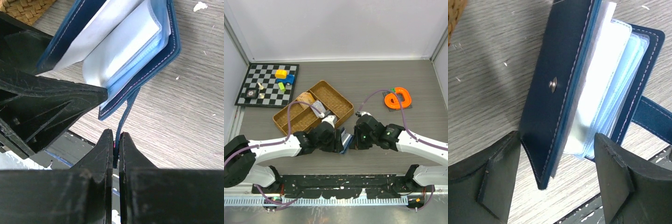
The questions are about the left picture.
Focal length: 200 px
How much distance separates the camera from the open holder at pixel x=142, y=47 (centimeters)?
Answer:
13.9
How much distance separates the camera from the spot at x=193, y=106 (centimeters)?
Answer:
19.6
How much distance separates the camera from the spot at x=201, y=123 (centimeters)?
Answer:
19.8
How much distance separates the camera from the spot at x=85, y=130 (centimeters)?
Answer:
28.6
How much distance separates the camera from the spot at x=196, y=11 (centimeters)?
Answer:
16.4
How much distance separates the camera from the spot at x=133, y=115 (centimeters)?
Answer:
23.6
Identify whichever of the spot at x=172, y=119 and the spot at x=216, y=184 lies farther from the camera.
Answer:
spot at x=172, y=119
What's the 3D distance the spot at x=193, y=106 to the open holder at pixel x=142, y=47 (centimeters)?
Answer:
9.1
